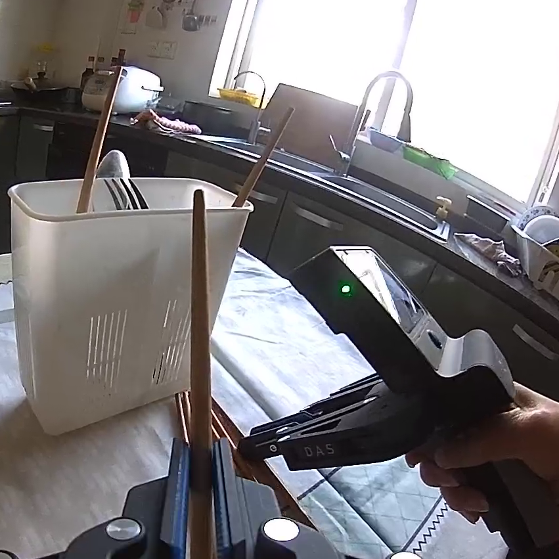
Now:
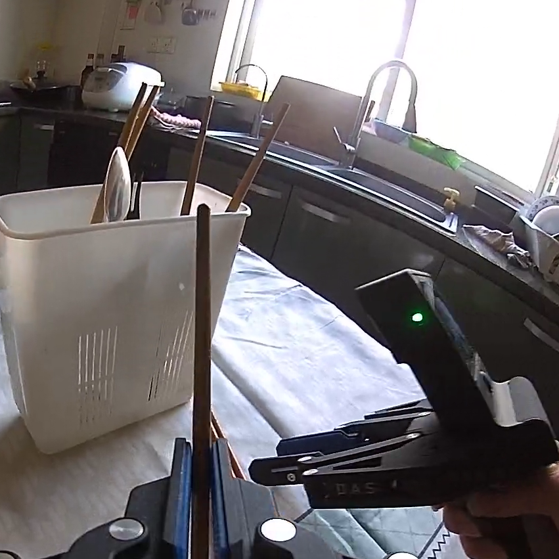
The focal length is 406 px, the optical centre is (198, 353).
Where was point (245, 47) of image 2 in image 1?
[245, 54]
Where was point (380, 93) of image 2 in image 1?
[375, 102]
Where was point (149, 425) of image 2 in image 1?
[151, 410]
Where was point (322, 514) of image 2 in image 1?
[314, 495]
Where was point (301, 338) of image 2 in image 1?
[296, 335]
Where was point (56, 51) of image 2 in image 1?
[57, 53]
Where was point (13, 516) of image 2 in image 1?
[19, 494]
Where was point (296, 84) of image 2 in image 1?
[293, 92]
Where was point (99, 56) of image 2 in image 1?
[99, 59]
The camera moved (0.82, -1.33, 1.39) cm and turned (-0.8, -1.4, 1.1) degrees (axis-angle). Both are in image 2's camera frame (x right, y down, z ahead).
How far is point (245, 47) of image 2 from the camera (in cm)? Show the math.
Same point in image 1: (245, 54)
Lens distortion: too large to triangulate
Depth ≈ 139.4 cm
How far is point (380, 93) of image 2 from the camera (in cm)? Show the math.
Same point in image 1: (375, 102)
Lens distortion: too large to triangulate
Depth ≈ 117.7 cm
